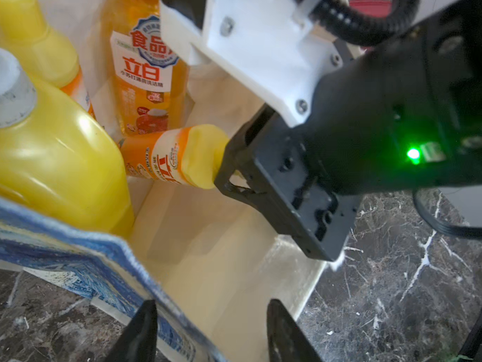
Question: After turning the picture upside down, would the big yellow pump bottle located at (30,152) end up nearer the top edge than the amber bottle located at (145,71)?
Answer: Yes

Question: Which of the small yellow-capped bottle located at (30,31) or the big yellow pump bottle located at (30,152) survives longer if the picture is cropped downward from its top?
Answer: The big yellow pump bottle

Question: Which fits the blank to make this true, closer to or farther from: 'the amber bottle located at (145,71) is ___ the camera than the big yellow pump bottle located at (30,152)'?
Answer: Farther from

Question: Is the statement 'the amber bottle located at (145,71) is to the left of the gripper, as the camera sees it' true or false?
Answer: True

